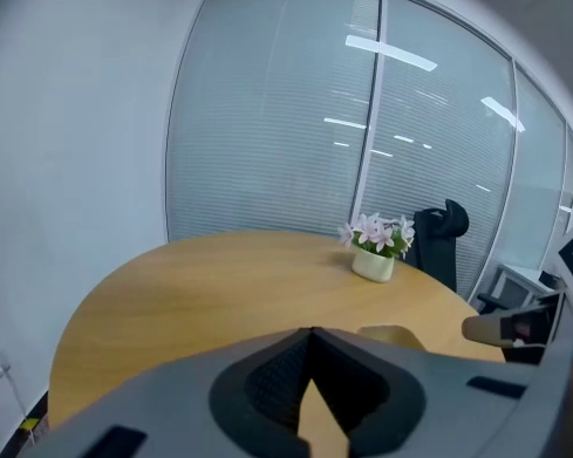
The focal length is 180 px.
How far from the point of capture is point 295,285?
0.397 m

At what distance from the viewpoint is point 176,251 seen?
1.630 feet

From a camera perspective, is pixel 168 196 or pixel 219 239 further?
pixel 168 196

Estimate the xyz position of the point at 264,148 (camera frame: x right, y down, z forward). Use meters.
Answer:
(-0.110, -0.383, 0.811)

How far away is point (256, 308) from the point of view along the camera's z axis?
11.99 inches

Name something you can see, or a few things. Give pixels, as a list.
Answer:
- container [395,335]

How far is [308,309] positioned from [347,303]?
0.091 m

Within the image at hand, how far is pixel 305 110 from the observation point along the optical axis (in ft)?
2.447

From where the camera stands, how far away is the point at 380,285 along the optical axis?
16.72 inches

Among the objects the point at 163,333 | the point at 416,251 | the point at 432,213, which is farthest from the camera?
the point at 432,213

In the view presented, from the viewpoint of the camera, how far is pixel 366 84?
675 millimetres

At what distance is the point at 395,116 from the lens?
0.692m

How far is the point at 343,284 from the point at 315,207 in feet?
1.649

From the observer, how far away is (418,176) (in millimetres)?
748

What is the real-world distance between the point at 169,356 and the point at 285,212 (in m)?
0.754

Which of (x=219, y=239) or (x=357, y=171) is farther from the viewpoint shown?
(x=357, y=171)

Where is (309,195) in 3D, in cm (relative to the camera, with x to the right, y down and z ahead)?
(11.1, -16.6, 84.5)

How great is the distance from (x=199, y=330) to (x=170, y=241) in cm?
94.2
